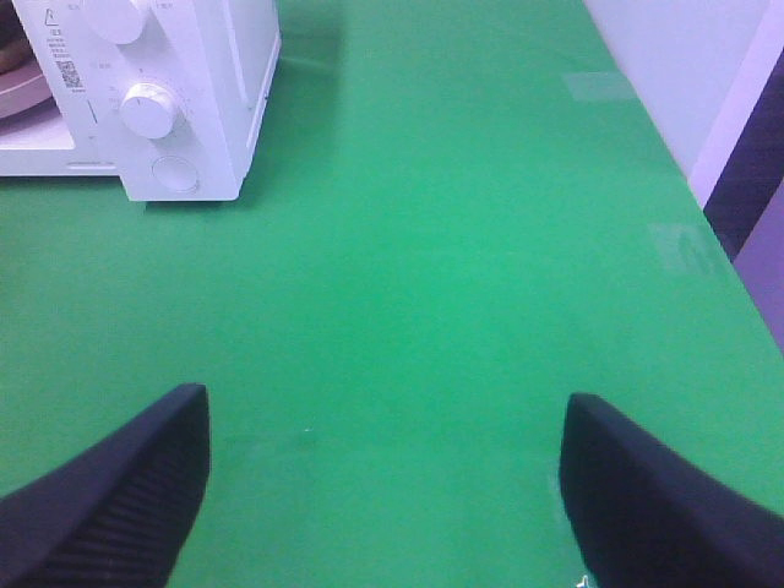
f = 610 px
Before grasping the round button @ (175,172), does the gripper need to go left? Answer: Yes.
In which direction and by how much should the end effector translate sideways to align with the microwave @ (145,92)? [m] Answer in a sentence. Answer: The left-right offset of the microwave @ (145,92) with respect to the end effector is 0.164 m left.
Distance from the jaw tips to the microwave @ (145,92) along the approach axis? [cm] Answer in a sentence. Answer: In the pointing direction, the distance still to close between the jaws and the microwave @ (145,92) is 34.5 cm.
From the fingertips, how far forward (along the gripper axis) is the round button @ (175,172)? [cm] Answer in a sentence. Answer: Projected onto the approach axis, the distance from the fingertips to the round button @ (175,172) comes to 38.4 cm.
